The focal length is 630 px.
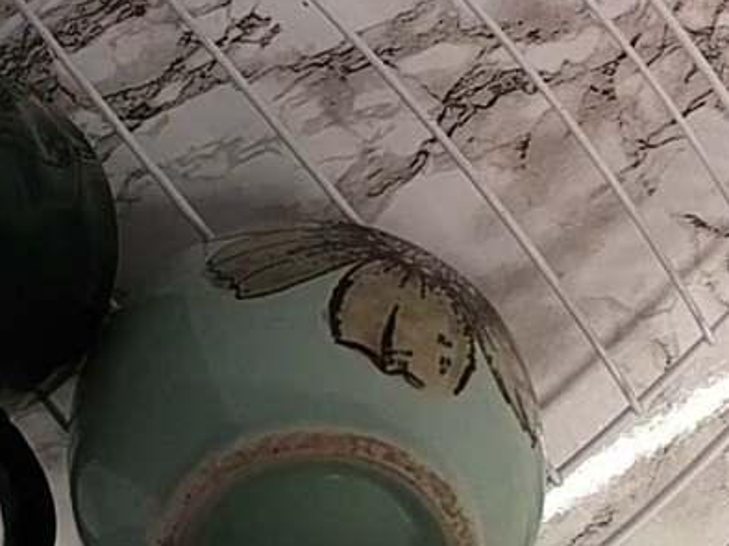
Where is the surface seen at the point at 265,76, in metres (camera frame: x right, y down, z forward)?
(-0.028, -0.057, 0.173)

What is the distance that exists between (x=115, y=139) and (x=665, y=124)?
168 millimetres

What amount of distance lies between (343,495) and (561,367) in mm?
110

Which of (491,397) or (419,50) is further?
(419,50)

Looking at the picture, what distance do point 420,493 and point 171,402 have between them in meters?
0.042

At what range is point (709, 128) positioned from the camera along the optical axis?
0.183 m

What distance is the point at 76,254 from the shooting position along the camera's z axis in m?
0.126

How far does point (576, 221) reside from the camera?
179 mm

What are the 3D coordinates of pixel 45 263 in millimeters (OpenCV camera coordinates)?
(-62, -3, 110)

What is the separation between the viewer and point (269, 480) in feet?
0.280

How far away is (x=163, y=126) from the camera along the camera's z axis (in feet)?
0.560

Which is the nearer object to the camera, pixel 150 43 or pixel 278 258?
pixel 278 258

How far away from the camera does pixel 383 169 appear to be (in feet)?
0.574

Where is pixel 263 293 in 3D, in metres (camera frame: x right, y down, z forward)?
(-0.018, 0.004, 0.108)

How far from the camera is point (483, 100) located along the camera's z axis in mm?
177

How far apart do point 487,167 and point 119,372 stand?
0.117m

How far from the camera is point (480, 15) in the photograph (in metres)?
0.177

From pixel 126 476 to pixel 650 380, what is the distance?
156 mm

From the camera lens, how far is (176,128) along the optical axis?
0.561 ft

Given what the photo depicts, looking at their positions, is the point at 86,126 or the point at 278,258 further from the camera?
the point at 86,126
